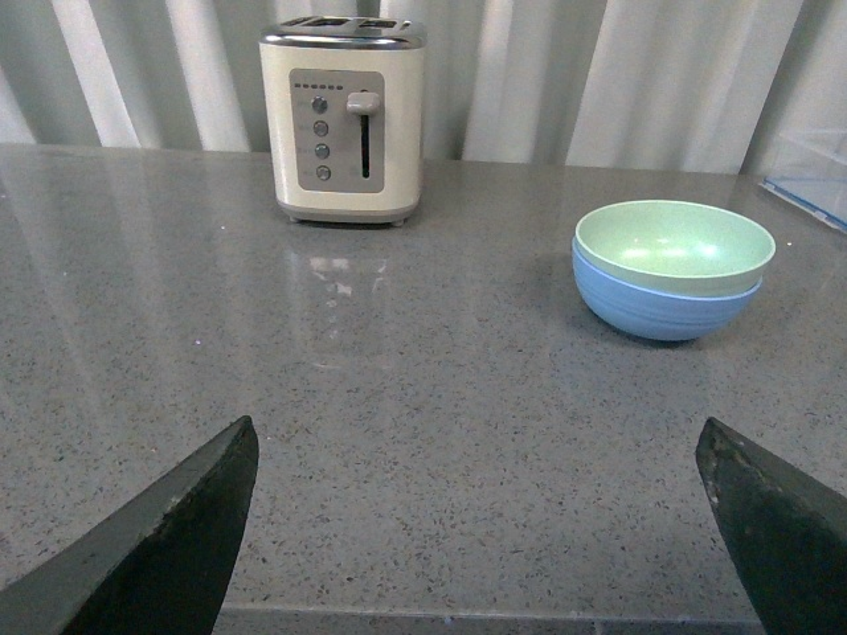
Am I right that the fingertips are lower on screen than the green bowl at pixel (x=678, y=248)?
Yes.
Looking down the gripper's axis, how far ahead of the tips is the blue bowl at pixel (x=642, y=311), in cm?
I'd say 23.7 cm.
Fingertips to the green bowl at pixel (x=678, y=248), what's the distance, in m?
That's about 0.402 m.
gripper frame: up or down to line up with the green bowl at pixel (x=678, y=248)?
You'd move down.
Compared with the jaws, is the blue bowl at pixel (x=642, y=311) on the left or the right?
I'd say right.
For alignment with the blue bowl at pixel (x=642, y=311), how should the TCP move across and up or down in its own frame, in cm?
It's 14.1 cm right and 10.2 cm down.
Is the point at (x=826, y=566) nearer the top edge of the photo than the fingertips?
No.
